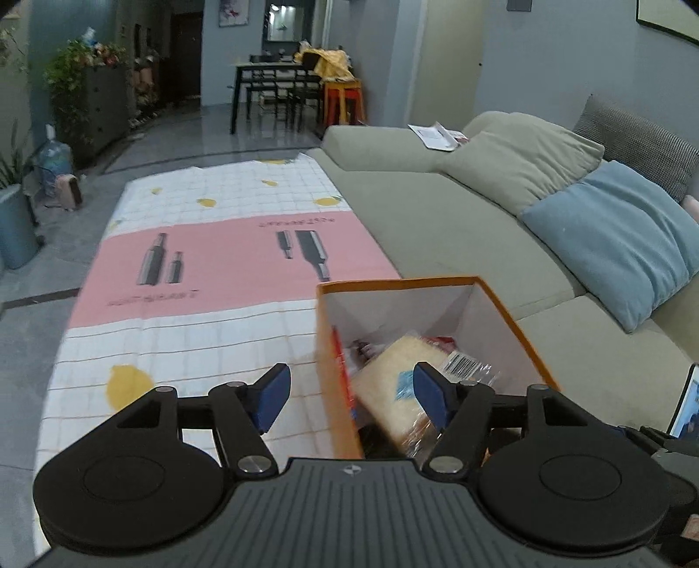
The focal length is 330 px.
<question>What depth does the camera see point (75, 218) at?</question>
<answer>about 139.8 cm</answer>
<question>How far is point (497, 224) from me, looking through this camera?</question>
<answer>about 77.2 cm</answer>
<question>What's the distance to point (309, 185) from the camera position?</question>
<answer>about 85.8 cm</answer>
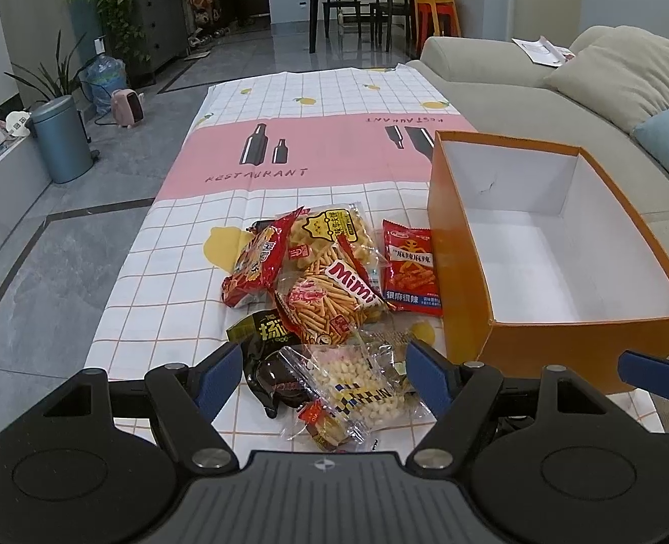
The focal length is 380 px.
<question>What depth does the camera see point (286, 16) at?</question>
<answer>about 414.9 cm</answer>
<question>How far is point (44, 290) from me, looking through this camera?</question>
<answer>about 97.3 cm</answer>
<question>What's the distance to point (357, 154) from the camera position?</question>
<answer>about 61.5 cm</answer>
